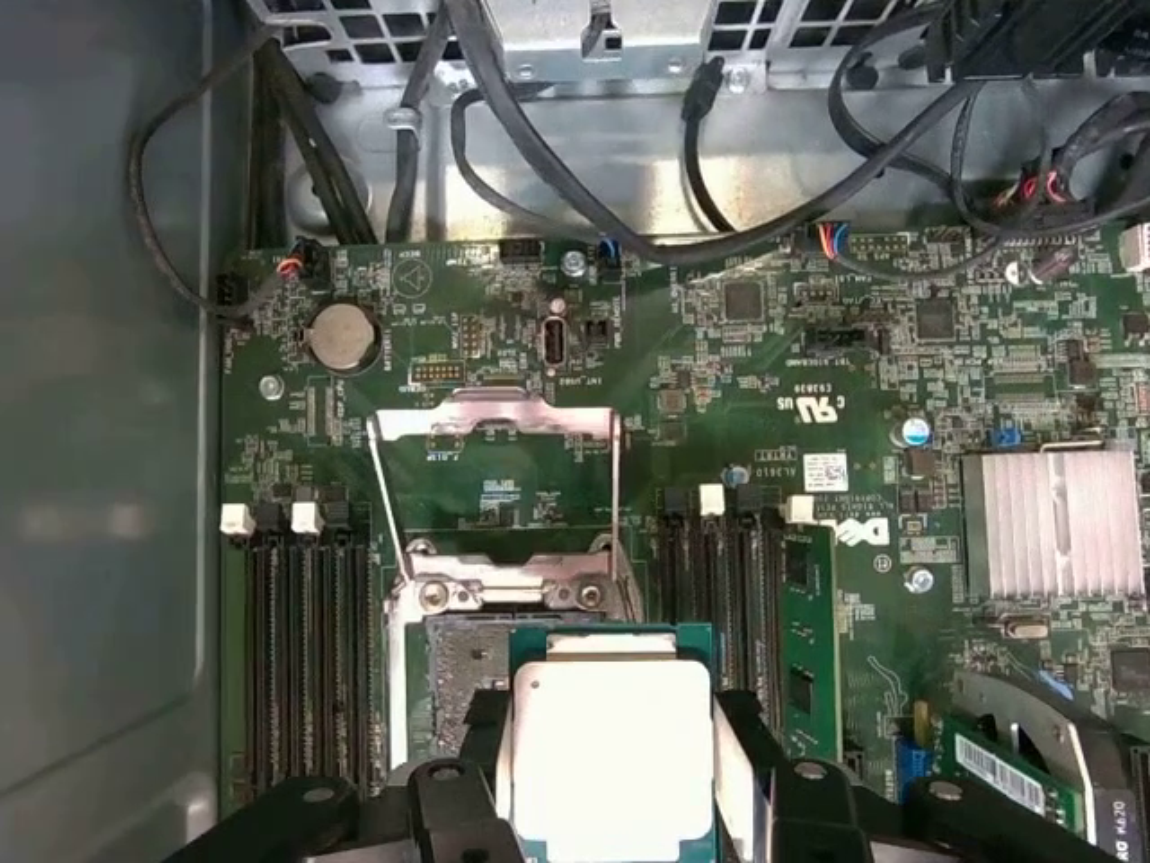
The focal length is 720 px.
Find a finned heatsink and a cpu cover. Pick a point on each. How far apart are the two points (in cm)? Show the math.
Finned heatsink: pixel (1052, 520), depth ~ 19.9 cm
Cpu cover: pixel (495, 418), depth ~ 21.7 cm
Gap across the image ~ 16.1 cm
Depth gap = 21.7 - 19.9 = 1.8 cm
Total distance = sqrt(gap across the image**2 + depth gap**2) = sqrt(16.1**2 + 1.8**2) = 16.2 cm
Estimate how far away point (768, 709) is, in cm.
20.7
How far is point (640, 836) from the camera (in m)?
0.151
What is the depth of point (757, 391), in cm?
21.6
